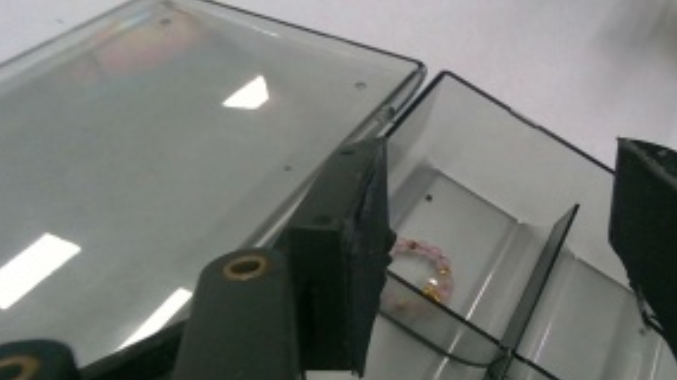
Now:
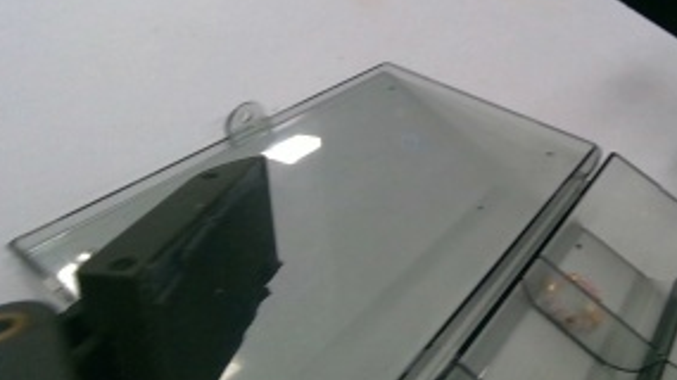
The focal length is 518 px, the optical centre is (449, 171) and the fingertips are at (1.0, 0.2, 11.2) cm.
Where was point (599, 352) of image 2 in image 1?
[442, 343]
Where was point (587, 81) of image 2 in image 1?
out of view
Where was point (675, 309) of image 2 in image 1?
[544, 269]
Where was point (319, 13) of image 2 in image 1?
out of view
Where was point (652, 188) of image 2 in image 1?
[504, 113]
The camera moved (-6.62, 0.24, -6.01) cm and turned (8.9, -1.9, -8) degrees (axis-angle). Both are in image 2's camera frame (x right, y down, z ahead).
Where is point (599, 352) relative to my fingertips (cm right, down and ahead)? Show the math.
Match in image 1: (442, 343)
Lens distortion: small
Corrected for the turn = (442, 343) rotated by (-8.9, 1.9, 8) degrees = (428, 436)
Disparity in x = 428 - 599 = -171 px
Pixels from centre = 428 - 449 = -21 px
Depth = (focal length × move right - pixels from centre × move ahead) / disparity = (518 × (-6.62) - (-21) × (-6.01)) / (-171) = (-3429.16 - 126.21) / (-171) = -3555.37 / (-171) = 20.8 cm
Right of the camera = (x - centre x) × depth / focal length = (599 - 449) × 20.8 / 518 = 6.0 cm
Down from the camera = (y - centre y) × depth / focal length = (352 - 171) × 20.8 / 518 = 7.3 cm
Offset = (right, down, depth) - fingertips = (6.0, 7.3, 20.8) - (1.0, 0.2, 11.2) = (5.0, 7.1, 9.6) cm
Is that point where the fingertips would close? no
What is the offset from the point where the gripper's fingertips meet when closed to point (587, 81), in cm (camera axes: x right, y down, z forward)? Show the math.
Match in image 1: out of view, so can't triangulate
Depth by eye ≈ 35.9 cm
Right of the camera = (x - centre x) × depth / focal length = (587 - 449) × 35.9 / 518 = 9.6 cm
Down from the camera = (y - centre y) × depth / focal length = (81 - 171) × 35.9 / 518 = -6.2 cm
Offset = (right, down, depth) - fingertips = (9.6, -6.2, 35.9) - (1.0, 0.2, 11.2) = (8.6, -6.4, 24.7) cm
Is that point where the fingertips would close? no
